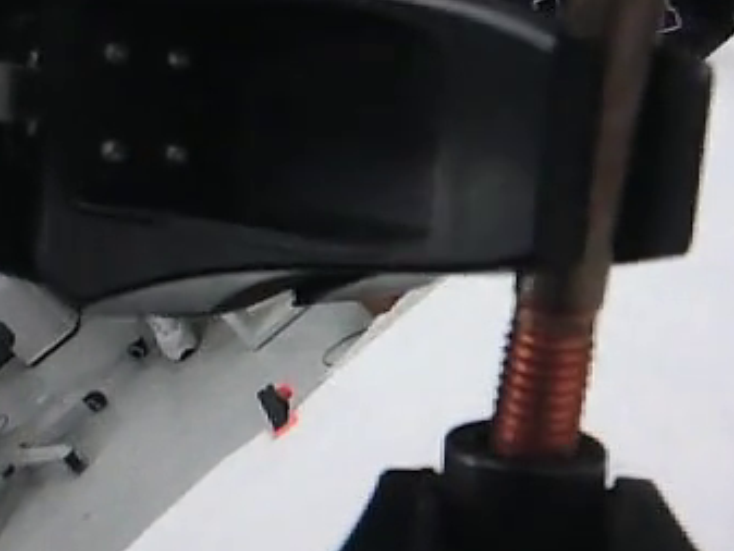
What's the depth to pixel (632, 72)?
98 mm

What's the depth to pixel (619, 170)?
102 mm

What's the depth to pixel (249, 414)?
3120 mm

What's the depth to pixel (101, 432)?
3800 mm

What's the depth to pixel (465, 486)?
107 mm

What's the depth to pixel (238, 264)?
137 mm

